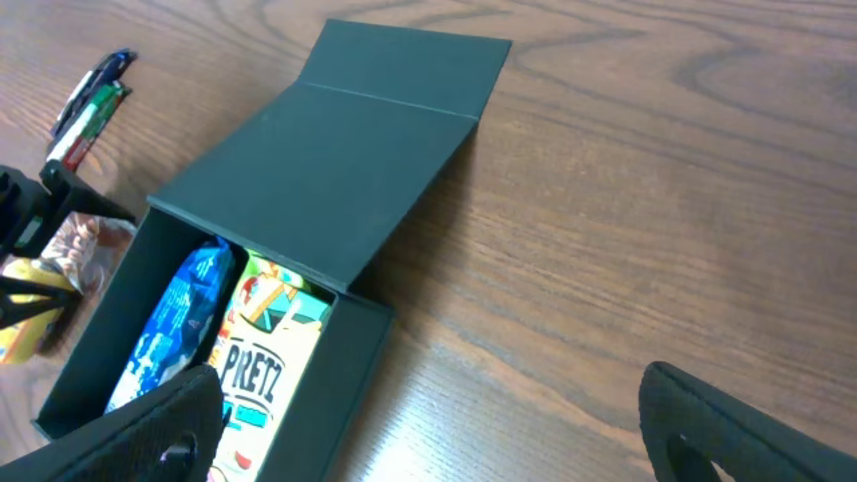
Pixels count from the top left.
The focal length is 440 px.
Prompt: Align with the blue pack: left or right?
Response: Left

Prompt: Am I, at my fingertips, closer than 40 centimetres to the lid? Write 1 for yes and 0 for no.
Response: 1

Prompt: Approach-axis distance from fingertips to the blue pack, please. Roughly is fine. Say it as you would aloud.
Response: Twenty-one centimetres

